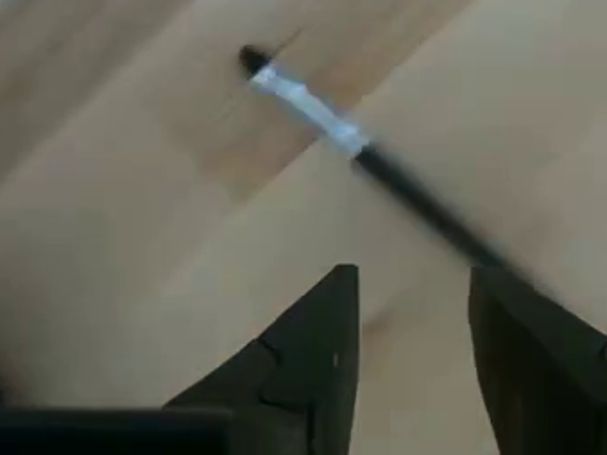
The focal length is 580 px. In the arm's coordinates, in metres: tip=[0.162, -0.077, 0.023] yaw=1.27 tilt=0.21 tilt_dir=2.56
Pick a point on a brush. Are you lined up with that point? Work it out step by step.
Brush: pixel (362, 153)
Where the gripper would land: (396, 245)
Gap right in the image ≈ -0.009 m
Gap up in the image ≈ 0.023 m
Image right, in the arm's axes = (cos(yaw), sin(yaw)) = (cos(1.27), sin(1.27)) = (0.296, 0.955)
Image up, in the arm's axes = (-sin(yaw), cos(yaw)) = (-0.955, 0.296)
Move = gap right × image right + gap up × image up = -0.009 × (0.296, 0.955) + 0.023 × (-0.955, 0.296) = (-0.025, -0.002) m
New position = tip + move = (0.162, -0.077) + (-0.025, -0.002) = (0.137, -0.079) m
Length of the move = √((-0.025)² + (-0.002)²) = 0.025 m
Lined up (within 0.02 m)? 0.025 ≥ 0.02, so no
